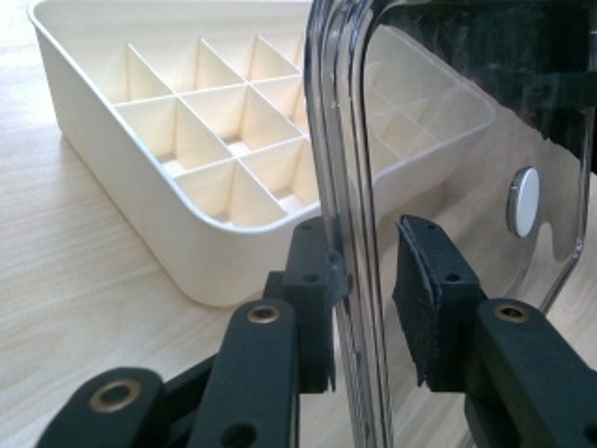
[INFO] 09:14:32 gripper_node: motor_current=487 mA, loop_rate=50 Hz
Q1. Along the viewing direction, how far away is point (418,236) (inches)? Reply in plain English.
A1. It's roughly 3.8 inches from the lens.

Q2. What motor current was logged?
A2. 487 mA

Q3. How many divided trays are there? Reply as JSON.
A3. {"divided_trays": 1}

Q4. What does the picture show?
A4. A dark gripper is positioned around the edge of a clear plastic object, with a cream divided tray behind it on a light wood-grain surface.

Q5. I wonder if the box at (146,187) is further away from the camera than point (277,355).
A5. Yes.

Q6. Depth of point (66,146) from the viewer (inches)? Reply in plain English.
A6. Roughly 10.9 inches from the viewpoint.

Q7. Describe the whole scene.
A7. A cream-coloured tray divided into square compartments sits on a light wood-grain surface. In front of it, a dark two-fingered gripper is positioned around the edge of a clear plastic object with a round white piece on it. The compartments in view look empty.

